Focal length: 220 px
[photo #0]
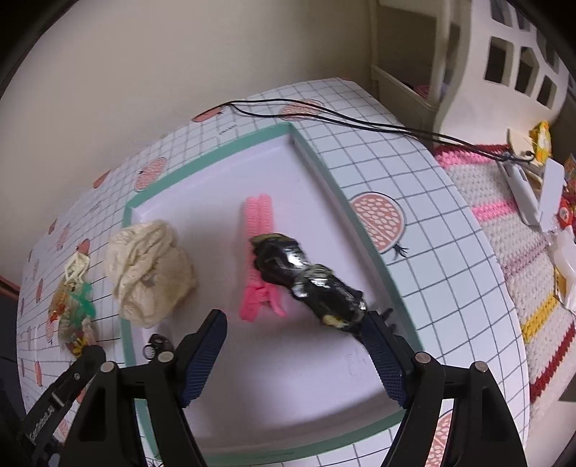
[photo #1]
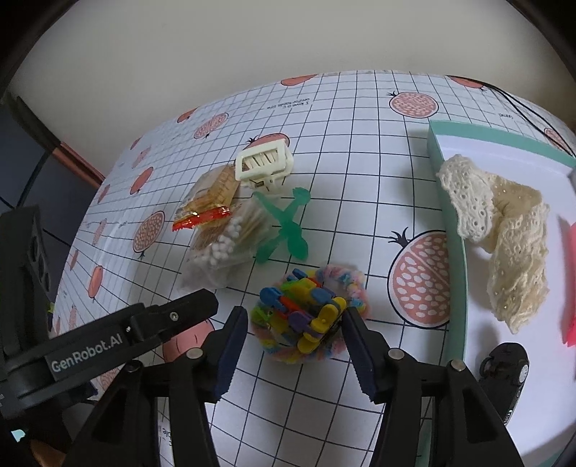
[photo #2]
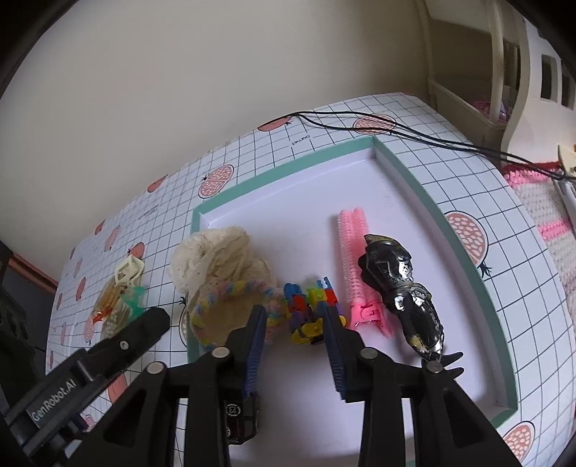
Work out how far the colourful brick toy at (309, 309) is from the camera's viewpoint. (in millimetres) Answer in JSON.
{"estimate_mm": 139}
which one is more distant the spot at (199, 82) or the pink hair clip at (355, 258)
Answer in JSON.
{"estimate": "spot at (199, 82)"}
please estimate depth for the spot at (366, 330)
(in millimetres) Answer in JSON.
{"estimate_mm": 151}
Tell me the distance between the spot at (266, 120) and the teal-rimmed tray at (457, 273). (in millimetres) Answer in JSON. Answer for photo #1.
{"estimate_mm": 285}
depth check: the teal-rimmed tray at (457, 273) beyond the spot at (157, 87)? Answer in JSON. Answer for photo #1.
{"estimate": false}
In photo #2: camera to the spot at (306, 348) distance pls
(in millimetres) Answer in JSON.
{"estimate_mm": 161}
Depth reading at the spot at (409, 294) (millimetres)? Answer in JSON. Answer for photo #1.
{"estimate_mm": 126}
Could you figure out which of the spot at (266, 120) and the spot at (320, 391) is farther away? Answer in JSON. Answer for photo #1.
{"estimate": "spot at (266, 120)"}
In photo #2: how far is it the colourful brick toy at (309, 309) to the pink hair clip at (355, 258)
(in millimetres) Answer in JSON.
{"estimate_mm": 50}
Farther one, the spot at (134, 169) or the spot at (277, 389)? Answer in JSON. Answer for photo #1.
{"estimate": "spot at (134, 169)"}
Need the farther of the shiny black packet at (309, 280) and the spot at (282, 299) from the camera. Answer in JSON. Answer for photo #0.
{"estimate": "spot at (282, 299)"}
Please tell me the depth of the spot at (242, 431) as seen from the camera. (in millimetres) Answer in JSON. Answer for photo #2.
{"estimate_mm": 116}
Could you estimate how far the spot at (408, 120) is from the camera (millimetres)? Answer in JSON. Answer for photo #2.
{"estimate_mm": 253}
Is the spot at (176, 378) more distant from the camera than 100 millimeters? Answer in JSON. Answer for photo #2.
{"estimate": false}
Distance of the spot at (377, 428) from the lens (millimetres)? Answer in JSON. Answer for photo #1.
{"estimate_mm": 97}
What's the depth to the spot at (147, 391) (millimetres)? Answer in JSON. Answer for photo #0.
{"estimate_mm": 51}
